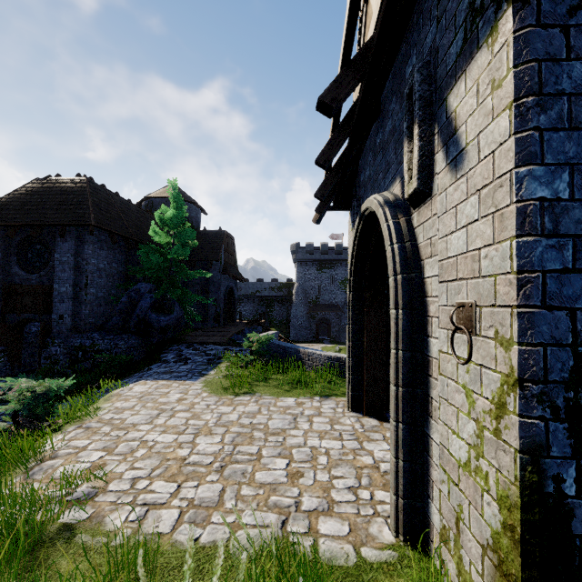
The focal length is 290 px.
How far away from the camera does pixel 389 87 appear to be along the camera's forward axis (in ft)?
13.8

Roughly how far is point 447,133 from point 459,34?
66cm

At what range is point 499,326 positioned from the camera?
1.66 m

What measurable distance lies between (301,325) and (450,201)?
4823 cm

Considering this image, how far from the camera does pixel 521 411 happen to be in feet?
4.92

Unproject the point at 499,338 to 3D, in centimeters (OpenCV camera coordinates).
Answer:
(119, 27, 166)

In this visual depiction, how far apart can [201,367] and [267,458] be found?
6484 mm

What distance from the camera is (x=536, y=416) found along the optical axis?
57.7 inches

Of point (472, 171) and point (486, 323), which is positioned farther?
point (472, 171)

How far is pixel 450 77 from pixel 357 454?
4.72 m

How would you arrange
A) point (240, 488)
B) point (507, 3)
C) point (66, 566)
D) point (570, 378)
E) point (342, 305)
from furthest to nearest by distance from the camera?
point (342, 305) > point (240, 488) > point (66, 566) > point (507, 3) > point (570, 378)

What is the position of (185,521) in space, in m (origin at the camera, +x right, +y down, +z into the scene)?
(-1.11, 2.44, 3.08)

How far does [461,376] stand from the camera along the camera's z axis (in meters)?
2.07

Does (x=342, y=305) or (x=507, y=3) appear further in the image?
(x=342, y=305)

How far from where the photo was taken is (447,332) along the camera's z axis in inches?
89.6

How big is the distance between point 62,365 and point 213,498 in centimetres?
1435

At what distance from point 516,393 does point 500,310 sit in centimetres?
45

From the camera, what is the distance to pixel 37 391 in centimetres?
625

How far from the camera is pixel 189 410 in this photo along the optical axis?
20.2ft

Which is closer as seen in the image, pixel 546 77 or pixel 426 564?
pixel 546 77

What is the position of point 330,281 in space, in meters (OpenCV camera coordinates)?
(6.95, -1.68, 51.12)

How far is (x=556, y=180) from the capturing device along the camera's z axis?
1.51 m

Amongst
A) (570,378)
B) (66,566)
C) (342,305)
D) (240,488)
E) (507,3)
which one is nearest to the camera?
(570,378)
